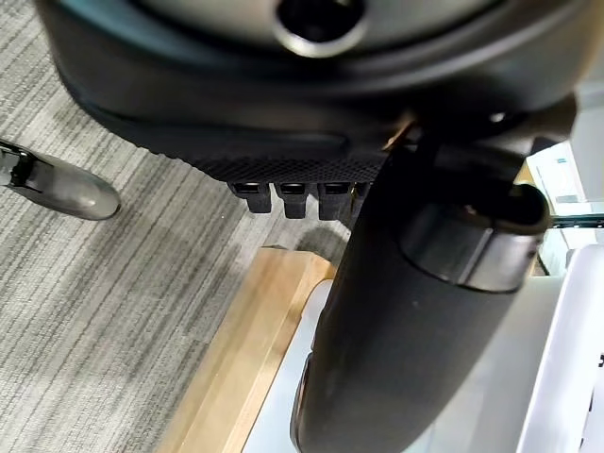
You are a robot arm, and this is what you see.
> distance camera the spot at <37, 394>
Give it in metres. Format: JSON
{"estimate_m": 0.406}
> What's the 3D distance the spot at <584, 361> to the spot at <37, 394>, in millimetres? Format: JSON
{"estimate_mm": 637}
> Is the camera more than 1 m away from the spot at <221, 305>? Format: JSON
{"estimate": false}
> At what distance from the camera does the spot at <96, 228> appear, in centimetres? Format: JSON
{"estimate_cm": 44.0}
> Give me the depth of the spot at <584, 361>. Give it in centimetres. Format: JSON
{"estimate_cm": 16.4}
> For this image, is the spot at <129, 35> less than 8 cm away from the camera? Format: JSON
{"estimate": true}
